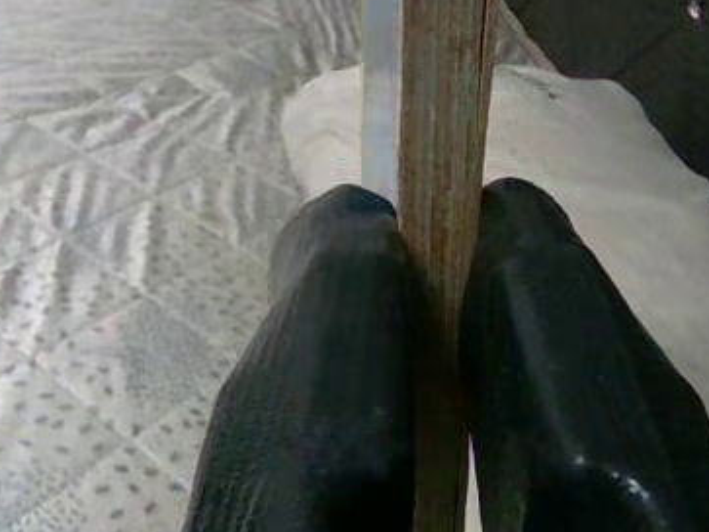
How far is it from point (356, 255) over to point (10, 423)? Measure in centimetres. 51.0 cm
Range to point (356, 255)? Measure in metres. 0.079 m
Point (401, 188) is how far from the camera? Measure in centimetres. 8.4 cm
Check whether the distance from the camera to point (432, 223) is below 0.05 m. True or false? false
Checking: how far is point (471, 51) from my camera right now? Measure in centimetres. 7.9 cm
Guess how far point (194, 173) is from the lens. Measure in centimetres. 77.2 cm
